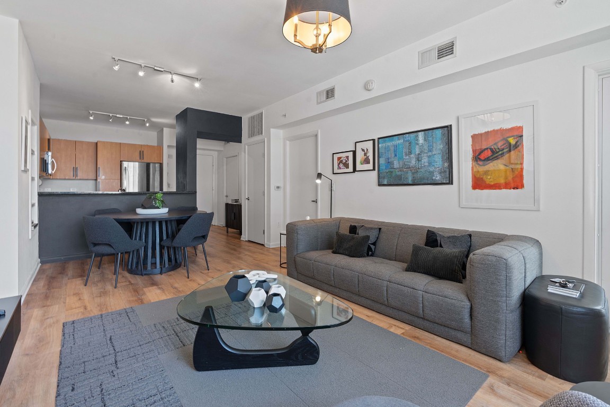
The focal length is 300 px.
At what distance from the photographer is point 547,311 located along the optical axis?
1822 mm

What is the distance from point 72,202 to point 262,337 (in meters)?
4.26

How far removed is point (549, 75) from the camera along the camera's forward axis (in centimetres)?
256

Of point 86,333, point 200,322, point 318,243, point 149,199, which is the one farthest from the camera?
point 149,199

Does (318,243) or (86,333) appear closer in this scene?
(86,333)

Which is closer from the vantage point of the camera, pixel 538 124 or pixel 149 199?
pixel 538 124

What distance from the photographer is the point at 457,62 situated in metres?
2.90

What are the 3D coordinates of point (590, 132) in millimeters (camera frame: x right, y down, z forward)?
(2243, -560, 2348)

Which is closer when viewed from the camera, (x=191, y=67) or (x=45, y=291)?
(x=45, y=291)

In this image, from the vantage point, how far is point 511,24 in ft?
8.33

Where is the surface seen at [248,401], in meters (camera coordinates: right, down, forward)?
(-0.30, 1.04, 1.58)

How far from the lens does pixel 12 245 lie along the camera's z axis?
9.06ft

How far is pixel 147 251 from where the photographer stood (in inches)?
156

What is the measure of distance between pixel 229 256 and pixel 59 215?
2637mm

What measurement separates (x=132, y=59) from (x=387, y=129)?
130 inches

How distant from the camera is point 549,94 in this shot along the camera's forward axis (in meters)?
2.56

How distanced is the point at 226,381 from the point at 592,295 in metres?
2.28

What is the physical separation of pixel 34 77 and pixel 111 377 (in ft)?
13.7

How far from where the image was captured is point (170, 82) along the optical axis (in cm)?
445

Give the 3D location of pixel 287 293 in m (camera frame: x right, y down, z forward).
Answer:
(-0.12, 0.62, 2.07)

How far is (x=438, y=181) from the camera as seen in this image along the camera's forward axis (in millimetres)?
3330

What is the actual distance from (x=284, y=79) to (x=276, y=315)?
3559 millimetres

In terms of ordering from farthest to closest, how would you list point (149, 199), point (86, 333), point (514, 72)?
point (149, 199), point (514, 72), point (86, 333)
